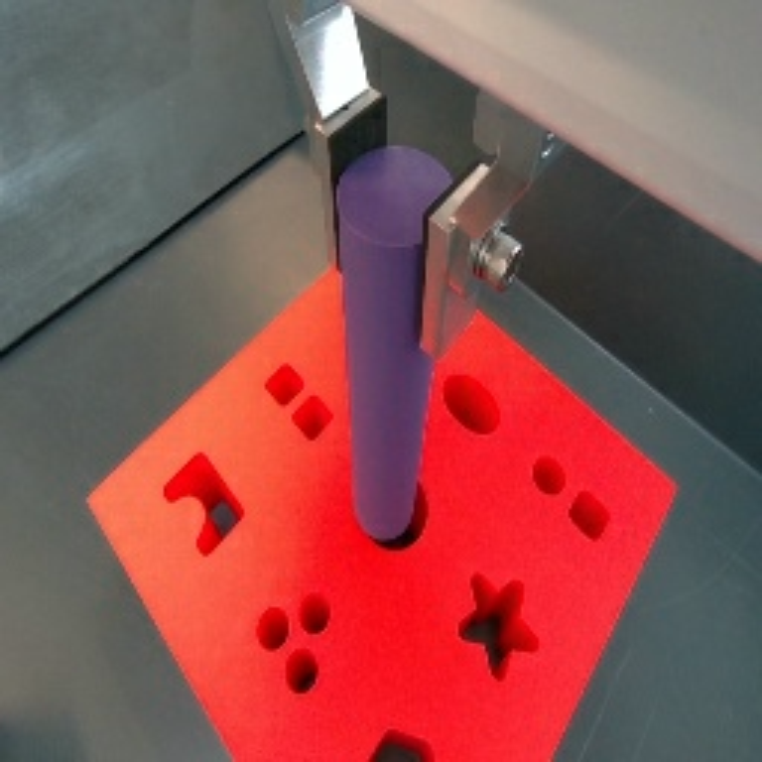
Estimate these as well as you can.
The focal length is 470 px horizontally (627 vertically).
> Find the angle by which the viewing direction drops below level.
57°
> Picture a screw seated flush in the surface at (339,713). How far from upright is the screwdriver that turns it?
3°
